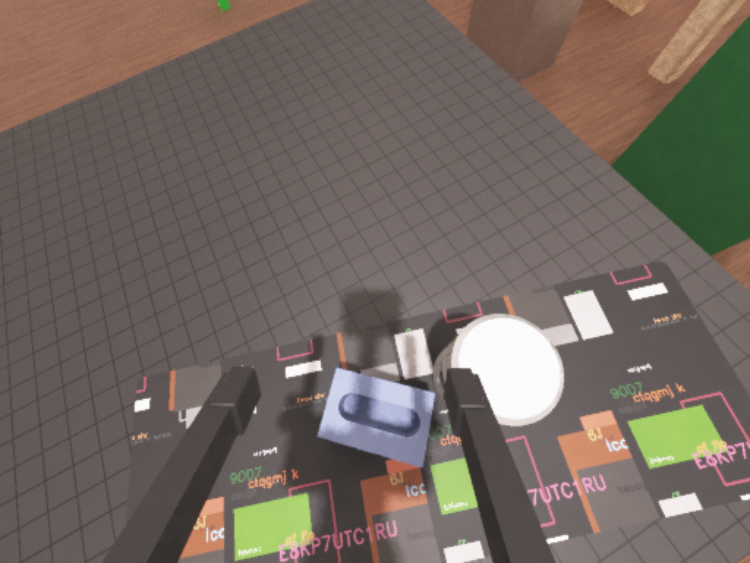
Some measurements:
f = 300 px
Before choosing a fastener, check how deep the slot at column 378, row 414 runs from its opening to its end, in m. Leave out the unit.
0.024
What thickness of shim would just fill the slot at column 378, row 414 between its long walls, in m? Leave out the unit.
0.021
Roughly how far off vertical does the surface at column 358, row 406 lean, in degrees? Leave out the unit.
90
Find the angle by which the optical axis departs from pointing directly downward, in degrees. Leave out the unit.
21
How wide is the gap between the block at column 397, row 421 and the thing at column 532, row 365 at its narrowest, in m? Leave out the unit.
0.007
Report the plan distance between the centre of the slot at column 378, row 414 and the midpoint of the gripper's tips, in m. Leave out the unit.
0.020
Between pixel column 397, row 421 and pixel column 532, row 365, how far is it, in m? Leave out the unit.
0.133
